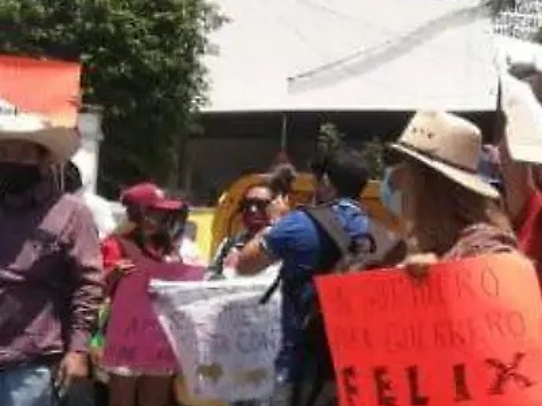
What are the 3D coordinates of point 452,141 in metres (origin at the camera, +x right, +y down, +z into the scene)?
(0.41, -0.14, 4.46)

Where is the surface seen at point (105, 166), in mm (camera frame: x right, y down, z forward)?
(-2926, -650, 35093)

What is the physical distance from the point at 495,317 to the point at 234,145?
44.9m

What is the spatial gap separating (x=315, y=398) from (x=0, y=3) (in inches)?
1091

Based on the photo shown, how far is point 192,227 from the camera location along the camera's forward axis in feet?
41.3

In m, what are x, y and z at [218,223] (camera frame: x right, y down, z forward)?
(-0.34, 0.14, 12.73)

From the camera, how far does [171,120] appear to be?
35357 mm

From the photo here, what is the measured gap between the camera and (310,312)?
7.17 m

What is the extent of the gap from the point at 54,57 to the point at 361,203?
2589cm

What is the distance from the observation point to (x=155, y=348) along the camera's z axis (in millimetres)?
10056

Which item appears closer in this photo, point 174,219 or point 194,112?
point 174,219

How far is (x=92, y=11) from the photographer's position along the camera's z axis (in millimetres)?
34536

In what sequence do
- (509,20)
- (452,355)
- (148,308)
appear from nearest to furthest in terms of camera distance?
(452,355) → (148,308) → (509,20)

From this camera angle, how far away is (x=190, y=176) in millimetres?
48263

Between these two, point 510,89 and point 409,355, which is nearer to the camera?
point 409,355

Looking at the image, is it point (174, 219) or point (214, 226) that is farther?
point (214, 226)

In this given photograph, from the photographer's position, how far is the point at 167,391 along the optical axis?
1028 centimetres

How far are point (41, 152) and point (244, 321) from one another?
2.16 m

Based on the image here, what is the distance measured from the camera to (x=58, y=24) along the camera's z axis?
34.6 meters

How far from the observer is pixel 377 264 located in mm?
5907

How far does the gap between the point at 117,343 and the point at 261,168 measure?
3789cm

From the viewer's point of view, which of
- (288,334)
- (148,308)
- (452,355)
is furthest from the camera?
(148,308)

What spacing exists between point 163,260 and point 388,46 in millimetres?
36930
